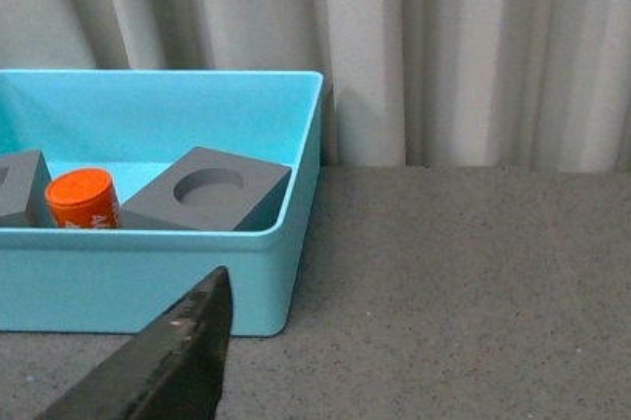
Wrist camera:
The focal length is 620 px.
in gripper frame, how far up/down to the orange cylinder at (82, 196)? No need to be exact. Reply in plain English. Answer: Move the gripper 180 millimeters down.
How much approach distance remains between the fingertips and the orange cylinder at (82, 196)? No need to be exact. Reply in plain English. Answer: That'd be 281 millimeters.
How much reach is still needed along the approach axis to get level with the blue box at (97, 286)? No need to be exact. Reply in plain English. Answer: The blue box at (97, 286) is 222 millimeters ahead.
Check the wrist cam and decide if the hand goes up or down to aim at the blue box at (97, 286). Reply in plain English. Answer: Go down.
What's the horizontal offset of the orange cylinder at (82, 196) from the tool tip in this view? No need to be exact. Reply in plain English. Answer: Looks like 229 millimeters to the left.
